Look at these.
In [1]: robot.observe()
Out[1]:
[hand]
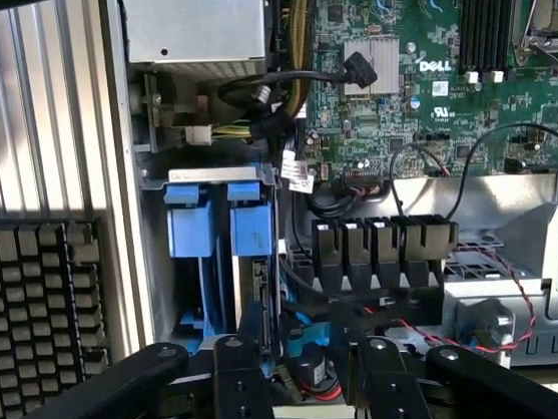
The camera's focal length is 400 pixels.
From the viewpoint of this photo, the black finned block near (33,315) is 34 centimetres away.
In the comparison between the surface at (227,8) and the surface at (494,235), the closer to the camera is the surface at (227,8).
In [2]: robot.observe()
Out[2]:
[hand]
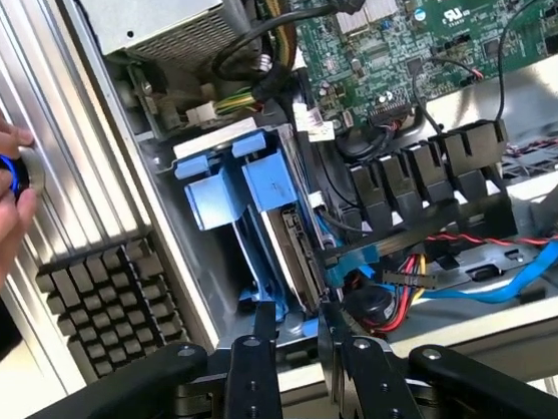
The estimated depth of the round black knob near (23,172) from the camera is 35 centimetres.
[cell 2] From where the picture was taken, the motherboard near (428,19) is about 30 centimetres away.
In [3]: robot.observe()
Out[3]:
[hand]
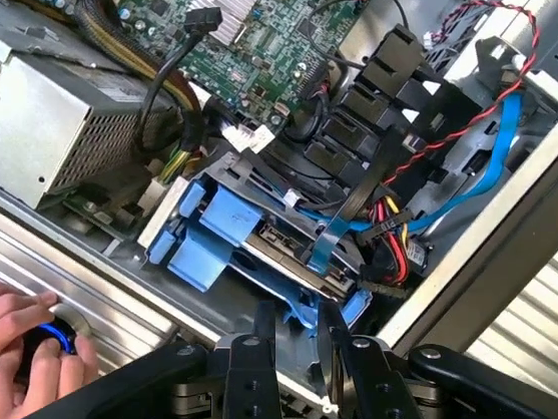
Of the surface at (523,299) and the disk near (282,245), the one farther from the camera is the surface at (523,299).
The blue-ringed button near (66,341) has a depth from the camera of 37 centimetres.
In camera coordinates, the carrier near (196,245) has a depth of 21 centimetres.
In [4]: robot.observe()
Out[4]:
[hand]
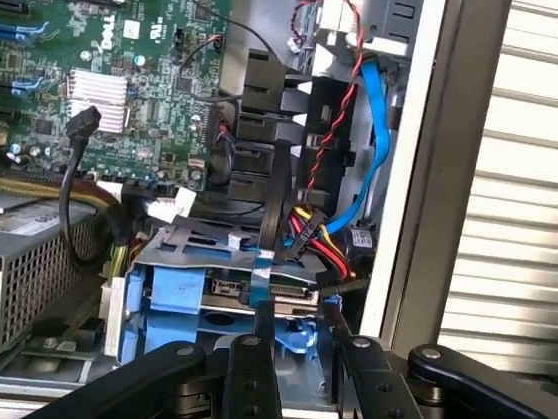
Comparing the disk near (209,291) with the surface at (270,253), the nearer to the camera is the surface at (270,253).
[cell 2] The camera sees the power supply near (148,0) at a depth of 17 centimetres.
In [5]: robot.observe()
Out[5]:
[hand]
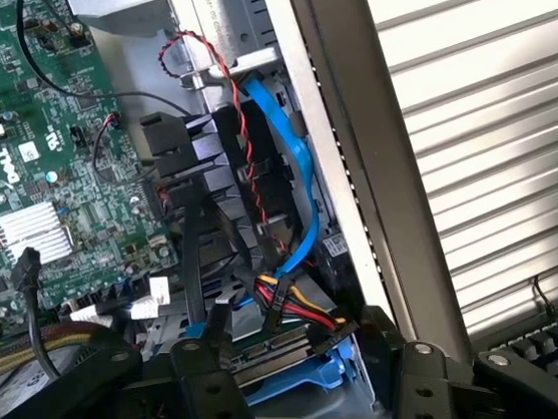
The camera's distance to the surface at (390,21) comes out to 35 centimetres.
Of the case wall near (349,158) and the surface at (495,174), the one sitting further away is the surface at (495,174).
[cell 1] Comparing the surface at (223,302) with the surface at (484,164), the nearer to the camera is the surface at (223,302).
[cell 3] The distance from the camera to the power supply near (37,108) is 18 centimetres.
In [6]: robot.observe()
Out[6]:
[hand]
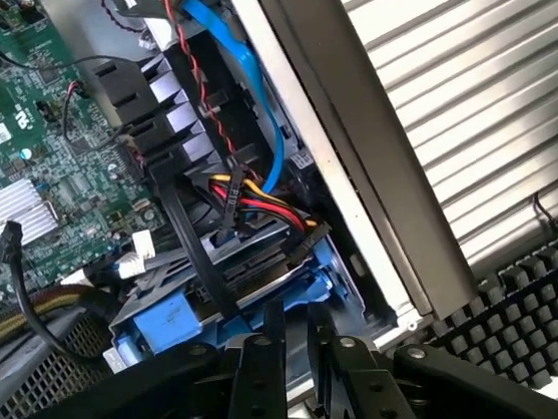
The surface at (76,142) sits 30 centimetres from the camera.
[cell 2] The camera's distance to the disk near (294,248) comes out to 21 centimetres.
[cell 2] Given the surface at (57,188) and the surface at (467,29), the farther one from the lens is the surface at (57,188).
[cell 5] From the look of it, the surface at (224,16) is 23 centimetres from the camera.
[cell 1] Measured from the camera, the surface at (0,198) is 35 centimetres away.
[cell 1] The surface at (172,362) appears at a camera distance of 10 centimetres.
